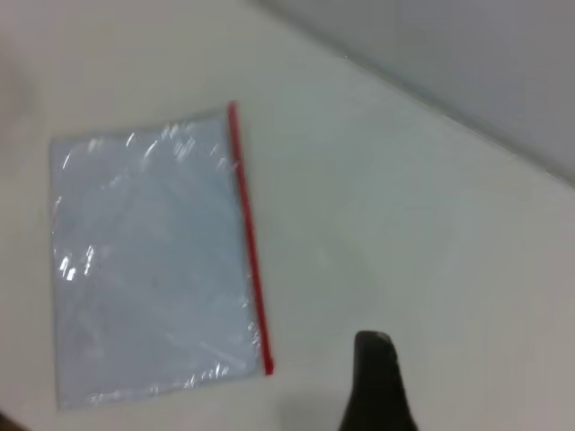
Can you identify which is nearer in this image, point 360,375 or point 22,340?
point 360,375

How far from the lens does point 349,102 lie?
2.406ft

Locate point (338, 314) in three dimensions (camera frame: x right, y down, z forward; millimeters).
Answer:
(66, 112, 645)

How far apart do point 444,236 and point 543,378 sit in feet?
0.64

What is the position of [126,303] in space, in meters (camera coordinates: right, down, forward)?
(-0.182, 0.098, 0.639)

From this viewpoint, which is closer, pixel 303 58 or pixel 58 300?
pixel 58 300

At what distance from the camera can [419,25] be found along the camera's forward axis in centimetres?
64.1

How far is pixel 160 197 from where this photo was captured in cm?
68.1

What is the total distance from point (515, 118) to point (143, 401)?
546mm

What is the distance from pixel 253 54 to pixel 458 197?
334 millimetres

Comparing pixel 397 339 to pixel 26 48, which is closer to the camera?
pixel 397 339

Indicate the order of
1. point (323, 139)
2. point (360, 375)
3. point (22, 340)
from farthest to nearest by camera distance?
point (323, 139), point (22, 340), point (360, 375)

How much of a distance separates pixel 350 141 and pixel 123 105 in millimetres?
301

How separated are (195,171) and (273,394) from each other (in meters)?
0.29

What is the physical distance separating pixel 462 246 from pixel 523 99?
186 millimetres

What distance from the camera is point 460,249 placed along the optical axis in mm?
677

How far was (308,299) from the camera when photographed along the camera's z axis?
0.65 m

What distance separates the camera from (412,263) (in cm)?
66.8

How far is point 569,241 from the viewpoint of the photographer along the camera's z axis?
68.6 centimetres

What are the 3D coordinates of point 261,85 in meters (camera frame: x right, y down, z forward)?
(-0.028, -0.181, 0.737)

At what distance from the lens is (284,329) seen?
0.64 meters

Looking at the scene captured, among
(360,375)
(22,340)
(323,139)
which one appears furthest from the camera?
(323,139)

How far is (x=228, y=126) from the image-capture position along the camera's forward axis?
716mm
